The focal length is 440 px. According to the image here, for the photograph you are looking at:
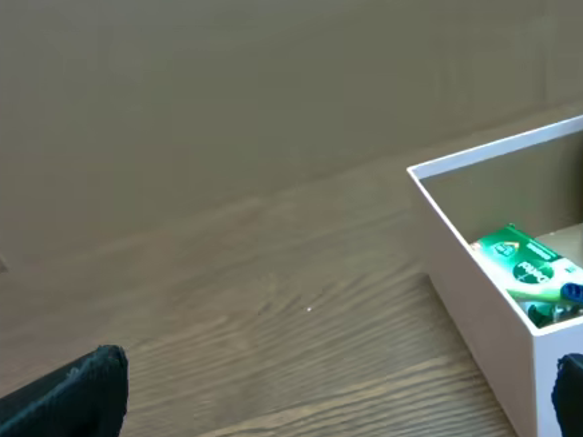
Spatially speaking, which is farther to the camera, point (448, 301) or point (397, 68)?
point (397, 68)

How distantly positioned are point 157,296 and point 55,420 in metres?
0.42

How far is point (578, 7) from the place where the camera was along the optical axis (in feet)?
1.73

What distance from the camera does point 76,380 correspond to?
0.08 metres

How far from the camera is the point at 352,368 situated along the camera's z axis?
311mm

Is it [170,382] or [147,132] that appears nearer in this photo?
[170,382]

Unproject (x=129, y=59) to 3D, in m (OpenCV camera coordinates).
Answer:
(-0.190, -0.189, 0.538)

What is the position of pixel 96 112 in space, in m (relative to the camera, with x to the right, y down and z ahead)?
(-0.237, -0.131, 0.566)

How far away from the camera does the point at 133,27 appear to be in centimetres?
52.1

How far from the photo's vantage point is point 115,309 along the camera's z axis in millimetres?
485

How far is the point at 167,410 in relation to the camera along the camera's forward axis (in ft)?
1.10

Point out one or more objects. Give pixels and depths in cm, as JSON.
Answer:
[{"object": "brown cardboard wall", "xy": [250, 66], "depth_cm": 54.6}, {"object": "packet", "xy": [524, 262], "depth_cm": 30.0}]

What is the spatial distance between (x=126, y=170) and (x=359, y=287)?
37.3 centimetres

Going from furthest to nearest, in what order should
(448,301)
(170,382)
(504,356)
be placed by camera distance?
1. (170,382)
2. (448,301)
3. (504,356)

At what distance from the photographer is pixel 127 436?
1.074 feet

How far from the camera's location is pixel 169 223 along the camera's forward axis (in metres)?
0.64

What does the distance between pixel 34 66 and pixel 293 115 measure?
30.5 centimetres

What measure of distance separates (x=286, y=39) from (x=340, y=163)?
17.9cm
